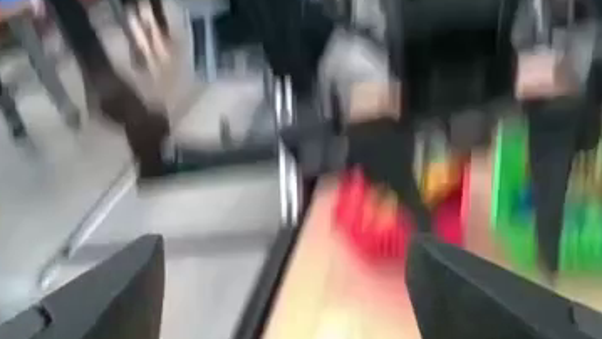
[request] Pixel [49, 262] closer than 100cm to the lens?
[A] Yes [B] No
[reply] [B] No
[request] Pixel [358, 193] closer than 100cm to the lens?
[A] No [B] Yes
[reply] [B] Yes
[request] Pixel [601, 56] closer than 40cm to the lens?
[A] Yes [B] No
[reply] [A] Yes
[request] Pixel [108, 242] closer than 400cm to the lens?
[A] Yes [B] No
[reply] [A] Yes
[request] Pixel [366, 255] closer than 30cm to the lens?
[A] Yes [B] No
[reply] [B] No
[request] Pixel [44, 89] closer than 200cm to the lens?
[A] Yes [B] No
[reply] [B] No
